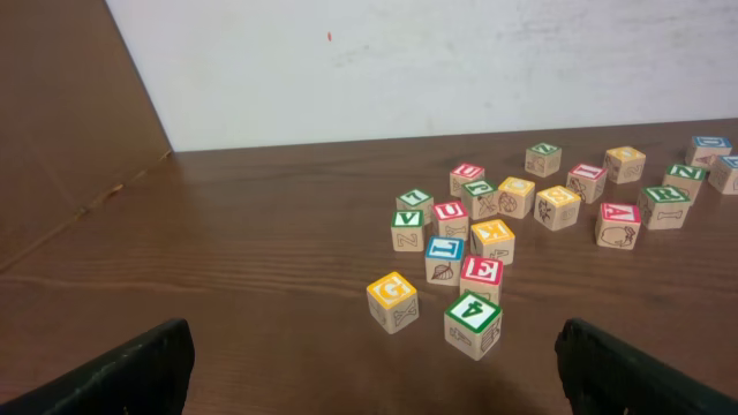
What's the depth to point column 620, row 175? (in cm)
41.5 cm.

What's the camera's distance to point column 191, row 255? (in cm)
42.0 cm.

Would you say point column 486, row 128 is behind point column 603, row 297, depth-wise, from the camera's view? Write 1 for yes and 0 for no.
1

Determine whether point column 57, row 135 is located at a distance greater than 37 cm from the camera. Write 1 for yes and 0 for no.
1

